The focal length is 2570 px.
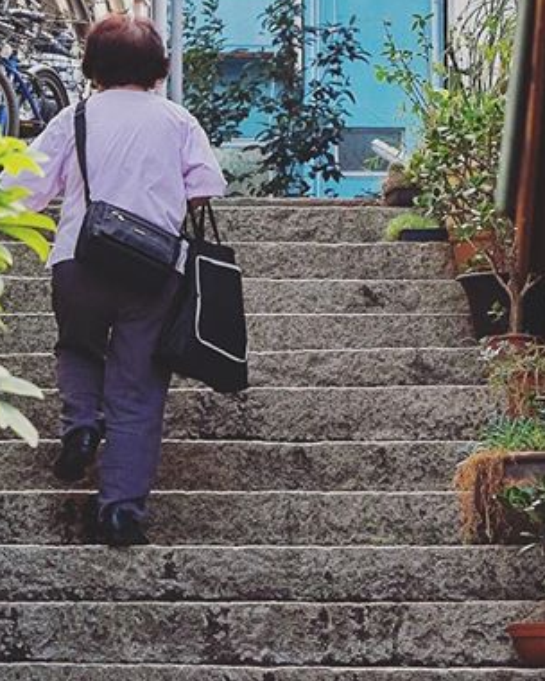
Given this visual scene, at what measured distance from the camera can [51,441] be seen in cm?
845

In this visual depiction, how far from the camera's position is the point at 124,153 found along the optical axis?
810 centimetres

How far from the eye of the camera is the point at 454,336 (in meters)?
9.58

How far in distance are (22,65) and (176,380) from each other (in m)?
3.92

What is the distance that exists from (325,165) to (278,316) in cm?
785

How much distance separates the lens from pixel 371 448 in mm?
8275

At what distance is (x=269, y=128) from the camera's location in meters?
17.2

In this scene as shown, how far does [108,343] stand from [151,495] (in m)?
0.50

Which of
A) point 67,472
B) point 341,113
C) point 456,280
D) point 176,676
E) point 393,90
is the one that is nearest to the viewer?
point 176,676

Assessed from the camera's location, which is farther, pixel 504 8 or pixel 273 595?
pixel 504 8

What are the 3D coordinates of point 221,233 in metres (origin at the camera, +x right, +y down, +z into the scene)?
(-0.21, -0.44, 10.58)

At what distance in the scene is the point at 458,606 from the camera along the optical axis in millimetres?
7107

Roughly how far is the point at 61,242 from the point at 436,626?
1.91 metres

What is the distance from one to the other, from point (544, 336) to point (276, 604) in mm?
2793

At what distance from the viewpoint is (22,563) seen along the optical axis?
7.41 m

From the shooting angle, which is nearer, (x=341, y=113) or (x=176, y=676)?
(x=176, y=676)

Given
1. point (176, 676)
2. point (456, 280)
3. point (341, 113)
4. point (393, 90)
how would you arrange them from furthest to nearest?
point (393, 90)
point (341, 113)
point (456, 280)
point (176, 676)

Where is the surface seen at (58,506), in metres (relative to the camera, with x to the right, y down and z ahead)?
(-0.66, 0.51, 7.88)

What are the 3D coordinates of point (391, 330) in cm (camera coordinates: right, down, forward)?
(44, -4, 956)

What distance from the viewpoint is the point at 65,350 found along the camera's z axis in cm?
807

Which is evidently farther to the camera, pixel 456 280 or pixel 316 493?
pixel 456 280

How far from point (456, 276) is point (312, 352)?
105 cm

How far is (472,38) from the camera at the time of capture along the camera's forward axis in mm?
10871
